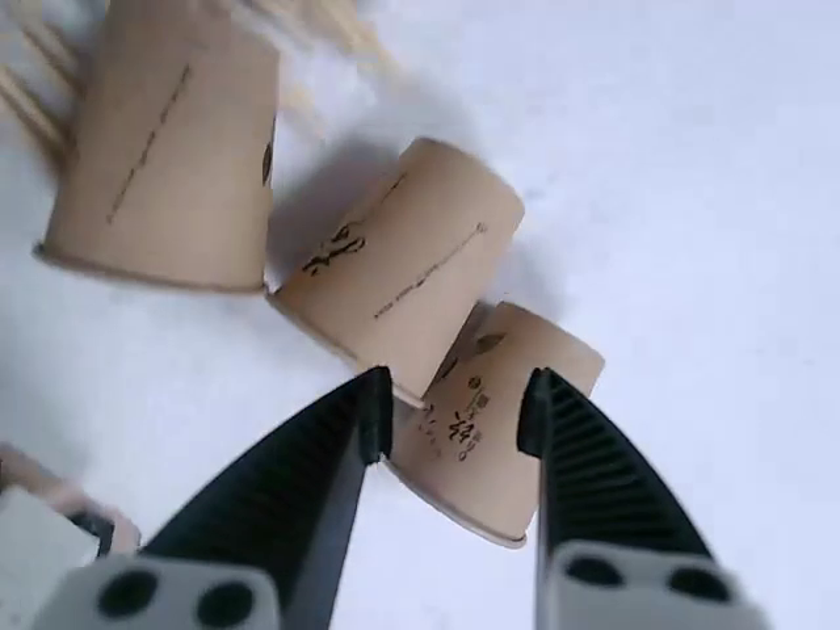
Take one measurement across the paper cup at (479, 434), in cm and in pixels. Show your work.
Actual span ≈ 8.6 cm
Endpoints: (444, 513), (534, 314)
Span in the image = √((534 - 444)² + (513 - 314)²) = 218 px
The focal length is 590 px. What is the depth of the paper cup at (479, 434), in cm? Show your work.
Depth = focal length × actual span / span in the image = 590 × 8.6 / 218 = 23.3 cm
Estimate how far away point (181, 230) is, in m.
0.186
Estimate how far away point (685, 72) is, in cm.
28.4
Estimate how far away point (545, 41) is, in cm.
26.2
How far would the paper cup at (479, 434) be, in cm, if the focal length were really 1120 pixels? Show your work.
Depth = focal length × actual span / span in the image = 1120 × 8.6 / 218 = 44.2 cm
